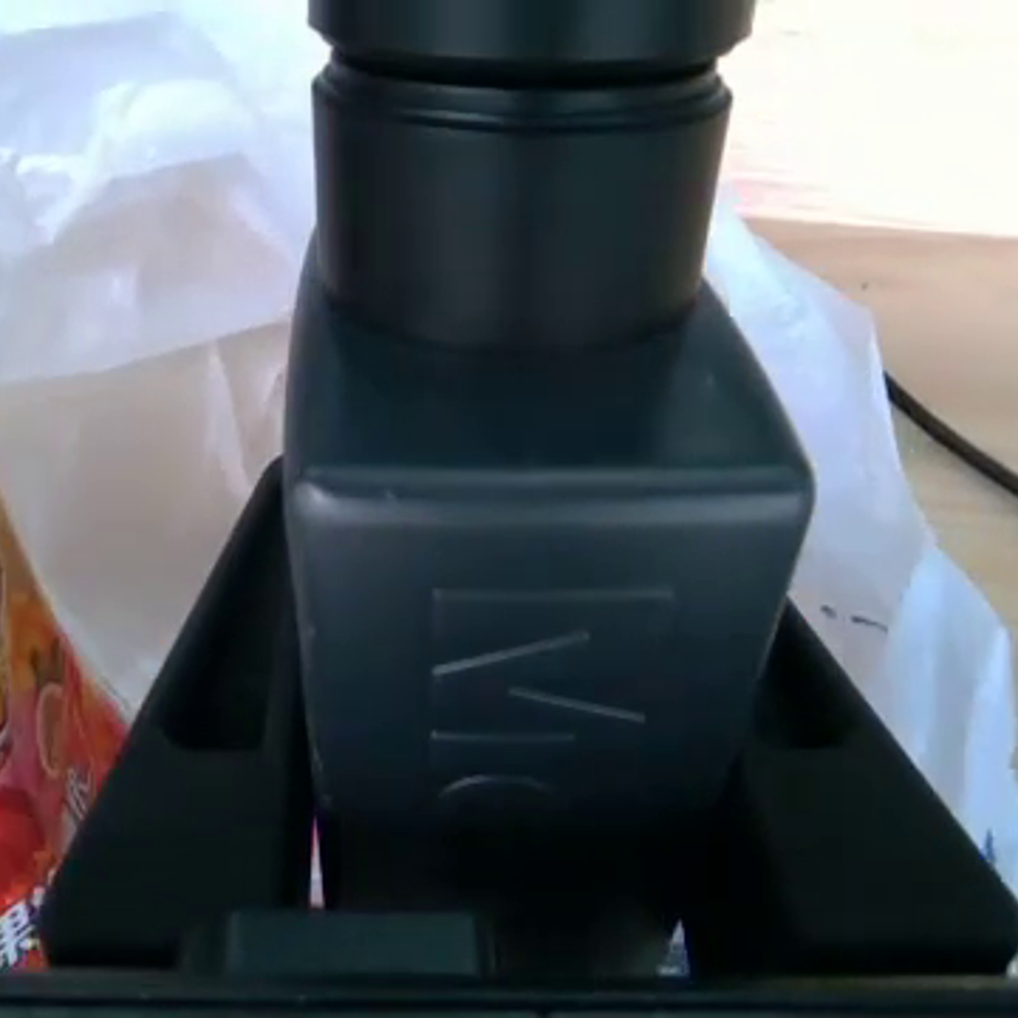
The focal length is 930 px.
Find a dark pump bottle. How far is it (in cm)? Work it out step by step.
Location: (547, 476)
Edge pixels: (287, 465), (807, 465)
Size in pixels = 807 - 287 = 520 px
Physical size: about 3.4 cm
Distance from the camera = focal length * physical size / size in pixels = 930 * 3.4 / 520 = 6.1 cm
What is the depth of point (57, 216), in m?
0.190
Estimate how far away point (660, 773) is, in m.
0.073
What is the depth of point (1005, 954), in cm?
6.4
